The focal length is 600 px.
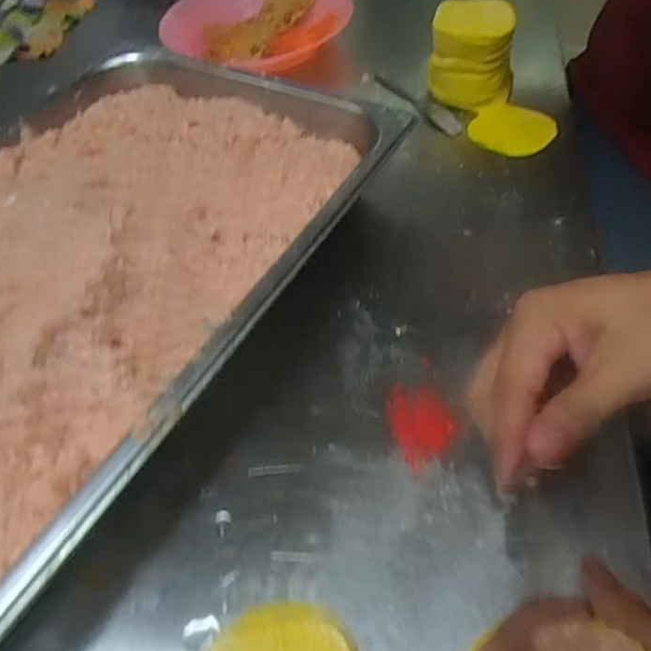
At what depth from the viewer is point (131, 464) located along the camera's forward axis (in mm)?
305

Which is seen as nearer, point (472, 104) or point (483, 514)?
point (483, 514)

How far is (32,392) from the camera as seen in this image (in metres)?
0.357

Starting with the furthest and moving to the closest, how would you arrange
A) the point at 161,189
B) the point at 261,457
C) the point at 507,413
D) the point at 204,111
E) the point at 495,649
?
the point at 204,111
the point at 161,189
the point at 261,457
the point at 507,413
the point at 495,649

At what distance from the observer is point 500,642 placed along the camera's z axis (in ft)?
0.676

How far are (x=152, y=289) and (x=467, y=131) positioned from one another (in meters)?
0.332

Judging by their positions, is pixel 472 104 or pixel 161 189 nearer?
pixel 161 189

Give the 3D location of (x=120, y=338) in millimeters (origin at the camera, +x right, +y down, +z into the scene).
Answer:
(-132, 8, 393)

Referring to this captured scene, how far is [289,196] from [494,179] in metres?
0.194

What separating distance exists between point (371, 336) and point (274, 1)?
0.527m

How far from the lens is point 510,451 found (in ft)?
0.802

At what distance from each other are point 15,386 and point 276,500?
164mm

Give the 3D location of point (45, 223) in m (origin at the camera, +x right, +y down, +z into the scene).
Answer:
(-0.196, -0.072, 0.422)

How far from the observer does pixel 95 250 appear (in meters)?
0.397

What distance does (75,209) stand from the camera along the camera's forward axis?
0.427 m

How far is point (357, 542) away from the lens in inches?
13.34

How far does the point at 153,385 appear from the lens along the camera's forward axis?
0.395m

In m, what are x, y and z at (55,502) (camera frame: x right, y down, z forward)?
(-0.136, 0.089, 0.312)

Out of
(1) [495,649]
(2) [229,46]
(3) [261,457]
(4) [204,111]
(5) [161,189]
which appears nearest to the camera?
(1) [495,649]

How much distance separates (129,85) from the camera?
22.13 inches

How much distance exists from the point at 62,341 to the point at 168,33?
44.1 cm

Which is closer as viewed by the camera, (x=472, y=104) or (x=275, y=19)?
(x=472, y=104)

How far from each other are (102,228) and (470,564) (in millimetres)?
310
